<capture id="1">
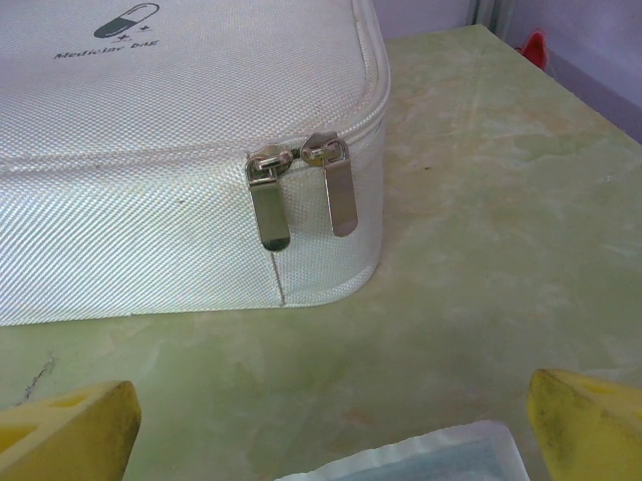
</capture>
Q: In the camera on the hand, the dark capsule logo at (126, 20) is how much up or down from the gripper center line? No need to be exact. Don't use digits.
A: Up by ninety-three millimetres.
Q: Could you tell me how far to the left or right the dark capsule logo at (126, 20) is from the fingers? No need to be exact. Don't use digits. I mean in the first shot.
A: Left by one hundred seven millimetres.
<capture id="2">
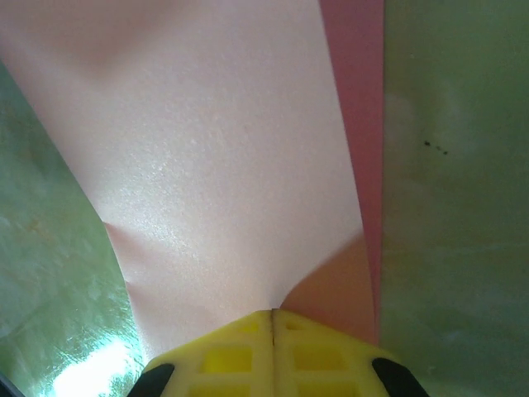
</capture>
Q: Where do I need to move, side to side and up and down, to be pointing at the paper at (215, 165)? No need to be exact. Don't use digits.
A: Left by sixteen millimetres, up by forty-three millimetres.
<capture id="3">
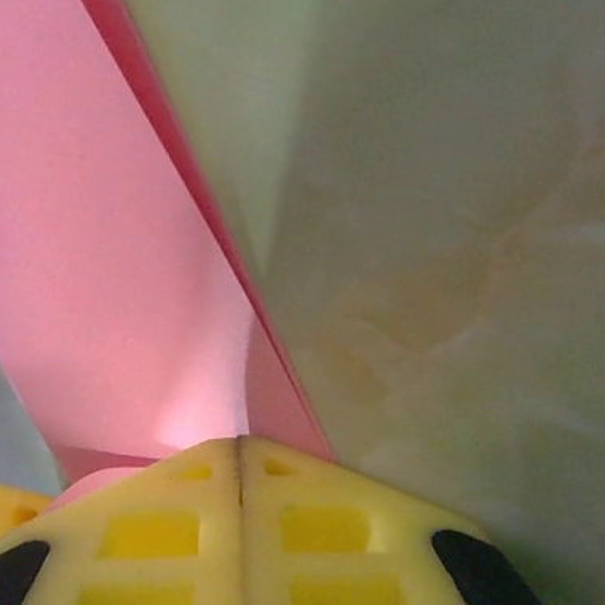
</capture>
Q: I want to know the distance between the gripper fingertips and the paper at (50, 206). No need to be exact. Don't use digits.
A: Fifty-three millimetres.
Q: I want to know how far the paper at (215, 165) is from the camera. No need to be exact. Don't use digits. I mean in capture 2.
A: Eighty-eight millimetres.
